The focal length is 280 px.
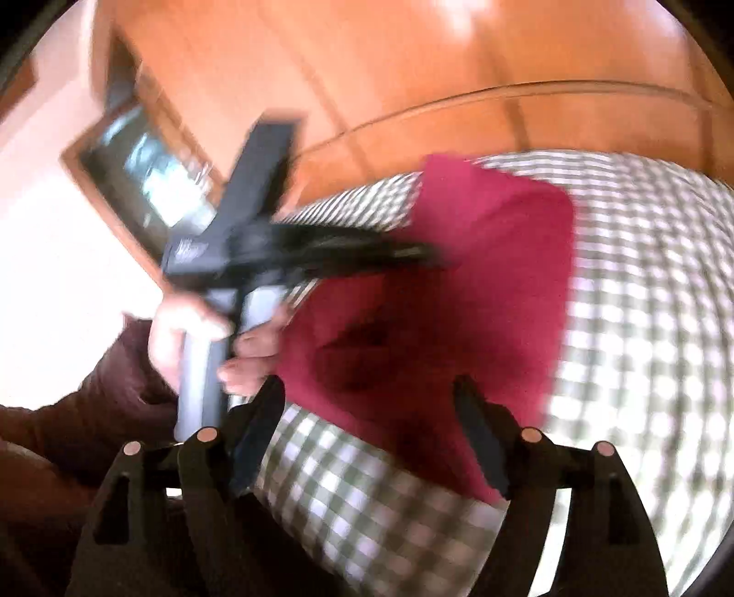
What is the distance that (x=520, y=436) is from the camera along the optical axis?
70mm

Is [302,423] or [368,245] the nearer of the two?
[368,245]

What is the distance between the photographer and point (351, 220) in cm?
52.2

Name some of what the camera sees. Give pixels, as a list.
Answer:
- garment (458, 299)

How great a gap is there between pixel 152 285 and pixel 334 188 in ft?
5.026

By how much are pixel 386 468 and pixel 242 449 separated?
0.121 m

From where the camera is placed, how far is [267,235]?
12.1 centimetres

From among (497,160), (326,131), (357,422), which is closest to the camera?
(357,422)

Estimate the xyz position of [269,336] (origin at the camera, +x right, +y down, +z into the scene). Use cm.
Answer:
(-5.6, 1.6, 15.9)

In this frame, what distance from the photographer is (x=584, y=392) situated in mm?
130

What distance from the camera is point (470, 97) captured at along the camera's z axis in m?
0.359

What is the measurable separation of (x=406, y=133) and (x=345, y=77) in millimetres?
183

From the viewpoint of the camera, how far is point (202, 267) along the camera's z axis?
4.54 inches

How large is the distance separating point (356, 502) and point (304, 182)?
82.6 cm

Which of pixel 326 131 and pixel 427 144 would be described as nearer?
pixel 427 144

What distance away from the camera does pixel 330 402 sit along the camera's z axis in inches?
8.38

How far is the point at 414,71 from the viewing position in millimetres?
370

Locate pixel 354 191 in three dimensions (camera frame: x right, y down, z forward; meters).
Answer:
(-0.026, -0.274, 0.615)
